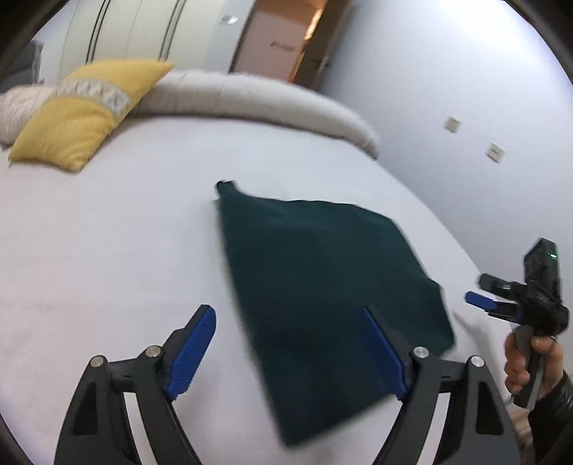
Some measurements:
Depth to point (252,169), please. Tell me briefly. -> The range from the camera to point (252,169) is 418 mm.
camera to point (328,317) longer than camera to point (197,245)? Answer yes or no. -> no
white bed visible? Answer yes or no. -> yes
